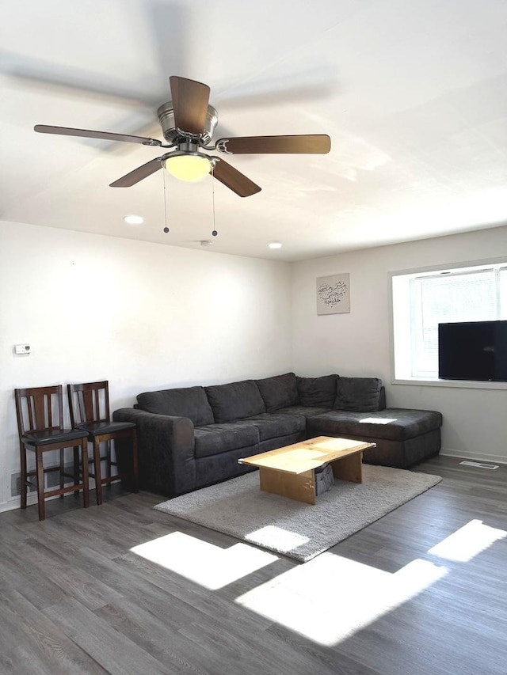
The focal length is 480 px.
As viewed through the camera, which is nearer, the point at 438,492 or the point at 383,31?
the point at 383,31

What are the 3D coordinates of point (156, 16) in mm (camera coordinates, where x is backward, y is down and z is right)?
(-1580, -1067, -322)

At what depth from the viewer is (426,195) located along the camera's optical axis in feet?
11.9

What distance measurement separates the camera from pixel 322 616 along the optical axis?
2.27m

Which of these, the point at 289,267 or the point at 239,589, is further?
the point at 289,267

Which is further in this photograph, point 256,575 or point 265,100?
point 256,575

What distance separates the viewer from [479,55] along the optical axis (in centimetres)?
186

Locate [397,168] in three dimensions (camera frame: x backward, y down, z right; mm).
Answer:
(-3039, -1081, 917)

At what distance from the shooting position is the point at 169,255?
17.3ft

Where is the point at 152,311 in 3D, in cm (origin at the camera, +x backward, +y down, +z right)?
(-508, -28, -108)

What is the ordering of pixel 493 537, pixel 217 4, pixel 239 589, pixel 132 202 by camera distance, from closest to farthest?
pixel 217 4 → pixel 239 589 → pixel 493 537 → pixel 132 202

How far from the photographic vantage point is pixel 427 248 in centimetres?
537

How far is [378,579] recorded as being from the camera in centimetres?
259

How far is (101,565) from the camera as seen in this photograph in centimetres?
285

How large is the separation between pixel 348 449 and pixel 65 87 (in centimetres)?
334

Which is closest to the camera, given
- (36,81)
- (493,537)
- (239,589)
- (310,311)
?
(36,81)

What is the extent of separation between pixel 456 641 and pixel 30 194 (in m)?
3.58

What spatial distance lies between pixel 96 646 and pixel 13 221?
11.0 ft

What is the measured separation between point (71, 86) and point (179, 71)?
0.46 m

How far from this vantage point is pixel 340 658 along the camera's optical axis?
1962 millimetres

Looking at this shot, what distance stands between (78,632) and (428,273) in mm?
4777

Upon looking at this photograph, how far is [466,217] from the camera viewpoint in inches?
172

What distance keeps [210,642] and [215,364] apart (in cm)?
382
